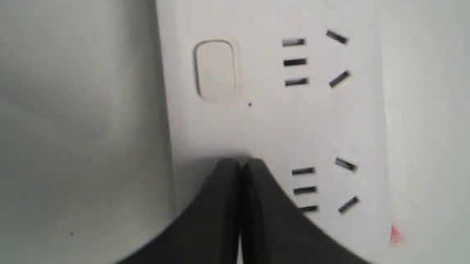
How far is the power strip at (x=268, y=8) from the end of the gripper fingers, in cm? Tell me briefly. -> Measured from the fingertips, the power strip at (x=268, y=8) is 6 cm away.
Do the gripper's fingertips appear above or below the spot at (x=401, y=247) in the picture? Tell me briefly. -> In the picture, the gripper's fingertips are above the spot at (x=401, y=247).
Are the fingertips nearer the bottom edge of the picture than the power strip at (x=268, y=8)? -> Yes.
